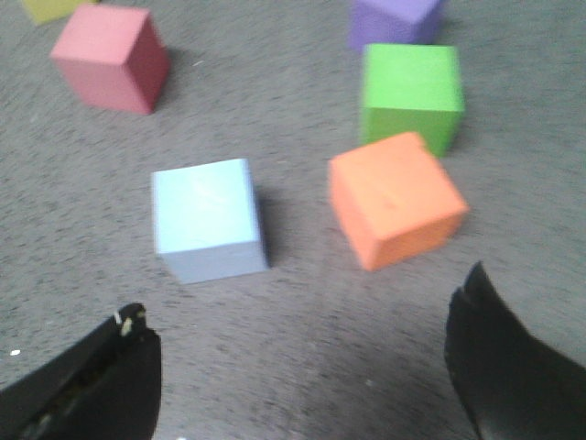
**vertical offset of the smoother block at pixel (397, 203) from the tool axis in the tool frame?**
0.9in down

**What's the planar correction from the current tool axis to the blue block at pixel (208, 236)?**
2.1in left, 1.6in down

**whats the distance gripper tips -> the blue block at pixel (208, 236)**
6.5in

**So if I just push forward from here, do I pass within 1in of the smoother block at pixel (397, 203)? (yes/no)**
no

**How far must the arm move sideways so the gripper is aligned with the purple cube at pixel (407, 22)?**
3.4in right

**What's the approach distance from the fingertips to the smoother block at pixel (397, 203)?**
6.4in

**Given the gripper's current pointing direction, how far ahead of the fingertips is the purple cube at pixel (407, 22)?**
11.0in

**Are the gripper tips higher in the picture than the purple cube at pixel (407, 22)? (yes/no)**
no

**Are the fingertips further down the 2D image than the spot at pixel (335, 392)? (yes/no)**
no

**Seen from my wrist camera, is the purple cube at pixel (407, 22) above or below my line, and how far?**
3.3in up

